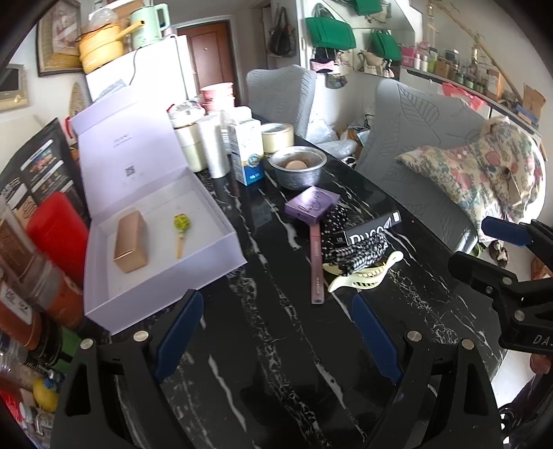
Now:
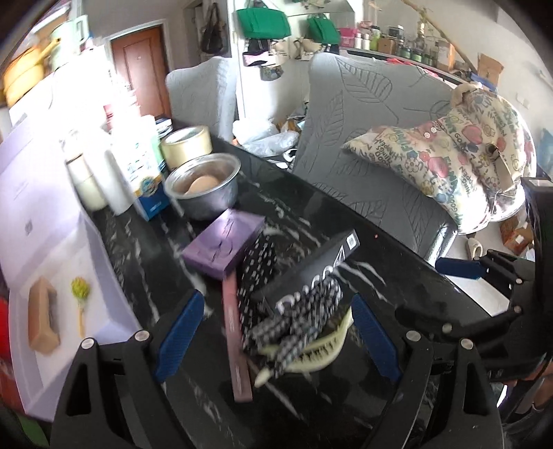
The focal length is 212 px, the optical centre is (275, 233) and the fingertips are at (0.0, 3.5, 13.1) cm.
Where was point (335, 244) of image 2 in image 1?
[386, 214]
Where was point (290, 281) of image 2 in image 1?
[357, 229]
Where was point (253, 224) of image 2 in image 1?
[333, 197]
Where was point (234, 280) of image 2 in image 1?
[318, 228]
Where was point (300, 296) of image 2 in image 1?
[363, 238]
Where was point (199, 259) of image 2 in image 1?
[298, 210]
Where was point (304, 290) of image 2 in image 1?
[366, 235]
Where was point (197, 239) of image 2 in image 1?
[293, 199]
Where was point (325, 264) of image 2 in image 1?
[379, 224]
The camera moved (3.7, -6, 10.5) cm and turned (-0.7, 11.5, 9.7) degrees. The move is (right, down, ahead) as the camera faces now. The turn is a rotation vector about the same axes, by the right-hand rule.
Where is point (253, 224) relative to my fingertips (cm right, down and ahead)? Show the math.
Match in image 1: (333, 197)
Lens distortion: small
Corrected for the turn = (333, 197) rotated by (0.7, -11.5, -9.7) degrees = (283, 190)
Shift in y = 190 − 224 = -34 px
Pixels from centre = 190 − 233 = -43 px
Depth = (focal length × move down − pixels from centre × move ahead) / shift = (212 × (-6) − (-43) × 10.5) / (-34) = (-1272 − (-451.5)) / (-34) = -820.5 / (-34) = 24.1 cm
Right of the camera = (x − centre x) × depth / focal length = (253 − 275) × 24.1 / 212 = -2.5 cm
Down from the camera = (y − centre y) × depth / focal length = (224 − 233) × 24.1 / 212 = -1.0 cm
From the fingertips = (right, down, depth) − fingertips = (-2.5, -1.0, 24.1) − (0.0, 3.5, 13.1) = (-2.5, -4.5, 11.0) cm
Between the fingers? no
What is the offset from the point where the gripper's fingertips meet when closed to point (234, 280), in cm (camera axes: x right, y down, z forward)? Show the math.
Match in image 1: (318, 228)
Lens distortion: small
Corrected for the turn = (318, 228) rotated by (0.7, -11.5, -9.7) degrees = (273, 222)
Shift in y = 222 − 280 = -58 px
Pixels from centre = 222 − 233 = -11 px
Depth = (focal length × move down − pixels from centre × move ahead) / shift = (212 × (-6) − (-11) × 10.5) / (-58) = (-1272 − (-115.5)) / (-58) = -1156.5 / (-58) = 19.9 cm
Right of the camera = (x − centre x) × depth / focal length = (234 − 275) × 19.9 / 212 = -3.8 cm
Down from the camera = (y − centre y) × depth / focal length = (280 − 233) × 19.9 / 212 = 4.4 cm
From the fingertips = (right, down, depth) − fingertips = (-3.8, 4.4, 19.9) − (0.0, 3.5, 13.1) = (-3.8, 0.9, 6.8) cm
Between the fingers? no
